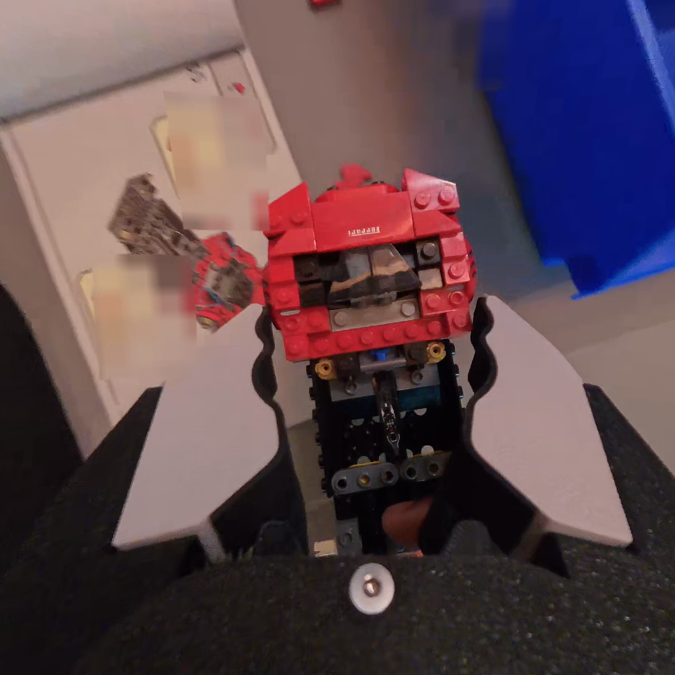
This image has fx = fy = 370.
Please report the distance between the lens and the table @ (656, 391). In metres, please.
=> 0.179 metres
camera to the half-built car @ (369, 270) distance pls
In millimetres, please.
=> 120 millimetres
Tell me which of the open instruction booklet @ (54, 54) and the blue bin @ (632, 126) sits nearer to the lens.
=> the blue bin
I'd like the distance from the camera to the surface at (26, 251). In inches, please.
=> 7.8 inches
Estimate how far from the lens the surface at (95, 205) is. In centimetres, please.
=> 19.5 centimetres
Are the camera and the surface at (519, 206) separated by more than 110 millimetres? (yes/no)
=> yes
